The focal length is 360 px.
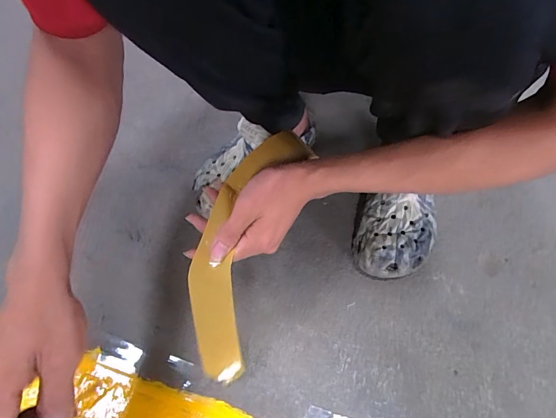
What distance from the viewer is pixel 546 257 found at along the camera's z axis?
53.0 cm

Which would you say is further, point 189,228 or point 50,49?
point 189,228

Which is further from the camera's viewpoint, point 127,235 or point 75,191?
point 127,235

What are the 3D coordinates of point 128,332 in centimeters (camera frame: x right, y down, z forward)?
(-19.3, 15.9, 46.2)

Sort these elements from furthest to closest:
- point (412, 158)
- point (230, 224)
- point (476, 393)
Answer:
point (476, 393), point (230, 224), point (412, 158)

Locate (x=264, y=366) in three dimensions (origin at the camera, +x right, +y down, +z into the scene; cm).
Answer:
(-1.7, 19.3, 43.9)

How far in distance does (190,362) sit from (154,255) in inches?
6.52

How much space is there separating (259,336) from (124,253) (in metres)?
0.23

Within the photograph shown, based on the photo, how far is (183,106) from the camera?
691 mm

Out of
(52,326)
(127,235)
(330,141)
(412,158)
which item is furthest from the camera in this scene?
(330,141)

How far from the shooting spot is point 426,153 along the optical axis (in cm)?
30.9

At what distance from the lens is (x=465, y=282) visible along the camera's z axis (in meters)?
0.50

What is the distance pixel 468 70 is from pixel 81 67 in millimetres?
329

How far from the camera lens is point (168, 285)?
0.50m

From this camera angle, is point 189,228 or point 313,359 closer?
point 313,359

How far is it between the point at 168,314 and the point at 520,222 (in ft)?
1.80

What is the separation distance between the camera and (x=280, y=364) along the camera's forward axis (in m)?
0.44

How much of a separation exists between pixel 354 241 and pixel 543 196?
0.33 m

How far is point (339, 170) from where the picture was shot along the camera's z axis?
1.122 ft

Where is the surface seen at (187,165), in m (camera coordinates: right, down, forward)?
(-0.155, -0.074, 0.615)

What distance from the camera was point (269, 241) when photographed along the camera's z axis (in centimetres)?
34.9

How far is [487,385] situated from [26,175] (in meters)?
0.54

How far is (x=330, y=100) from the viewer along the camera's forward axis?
0.71 meters
